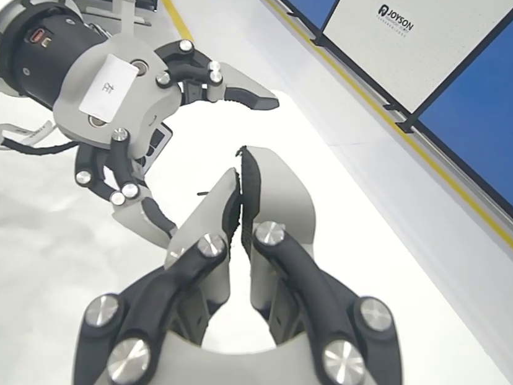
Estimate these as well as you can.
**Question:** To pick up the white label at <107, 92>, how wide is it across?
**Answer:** 0.9 inches

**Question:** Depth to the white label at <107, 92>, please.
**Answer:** 7.3 inches

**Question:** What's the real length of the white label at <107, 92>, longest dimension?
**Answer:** 1.7 inches

